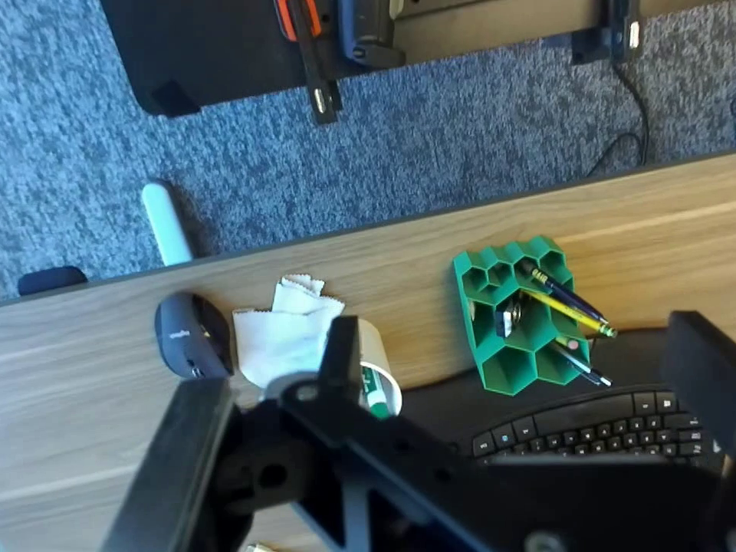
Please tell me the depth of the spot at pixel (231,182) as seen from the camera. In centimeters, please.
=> 131.6 centimeters.
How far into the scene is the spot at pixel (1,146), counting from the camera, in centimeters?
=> 127.3 centimeters.
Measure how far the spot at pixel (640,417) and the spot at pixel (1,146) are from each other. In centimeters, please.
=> 134.6 centimeters.
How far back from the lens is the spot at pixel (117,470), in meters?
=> 0.686 meters.
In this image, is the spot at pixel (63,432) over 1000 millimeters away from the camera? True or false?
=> False.
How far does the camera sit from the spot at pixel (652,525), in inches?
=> 3.1 inches.
